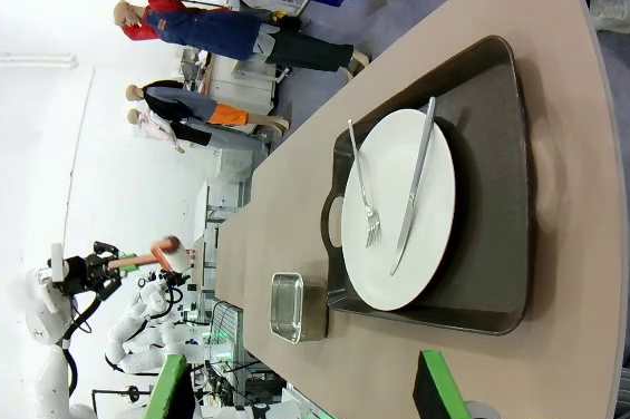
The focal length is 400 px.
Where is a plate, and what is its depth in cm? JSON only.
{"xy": [389, 150], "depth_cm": 52.9}
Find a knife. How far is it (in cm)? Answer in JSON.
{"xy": [414, 187], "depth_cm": 46.0}
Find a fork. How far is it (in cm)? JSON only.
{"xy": [374, 221], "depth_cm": 55.7}
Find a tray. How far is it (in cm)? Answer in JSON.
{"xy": [478, 290], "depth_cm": 38.3}
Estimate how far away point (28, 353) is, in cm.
438.4
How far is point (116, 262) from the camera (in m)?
0.777
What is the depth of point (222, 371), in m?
2.244
